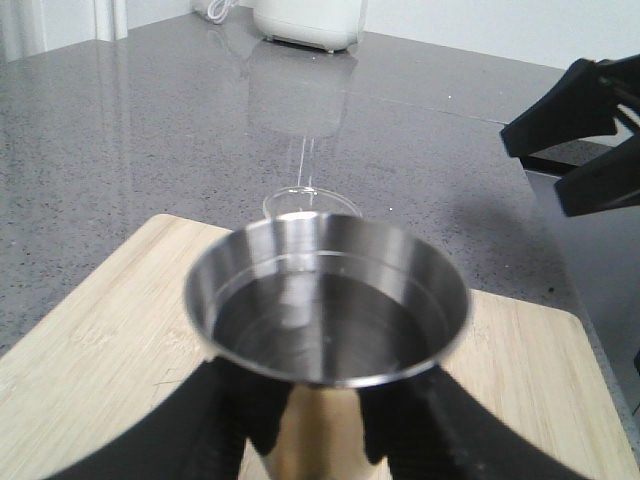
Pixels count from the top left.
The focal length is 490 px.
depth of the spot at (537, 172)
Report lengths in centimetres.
It's about 76.4 centimetres away.
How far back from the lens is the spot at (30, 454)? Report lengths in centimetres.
The depth is 18.2 centimetres.
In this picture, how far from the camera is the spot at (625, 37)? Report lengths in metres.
1.101 metres.
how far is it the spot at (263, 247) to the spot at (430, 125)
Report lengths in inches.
Roughly 23.5 inches.
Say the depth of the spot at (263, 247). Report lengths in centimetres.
10.8 centimetres from the camera.
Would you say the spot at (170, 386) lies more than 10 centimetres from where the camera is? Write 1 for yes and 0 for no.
1
